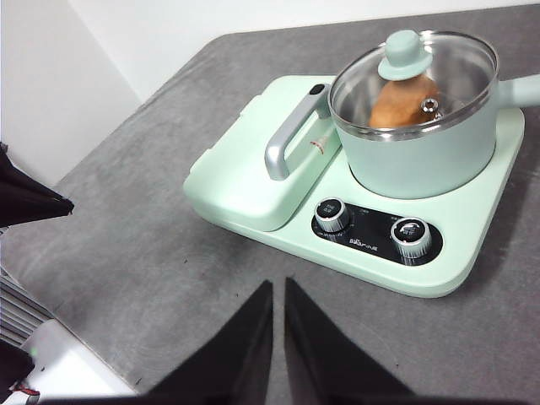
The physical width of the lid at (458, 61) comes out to 96 millimetres.
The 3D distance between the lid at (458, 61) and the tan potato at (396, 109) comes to 76 millimetres.
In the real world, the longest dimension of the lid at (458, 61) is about 149 millimetres.
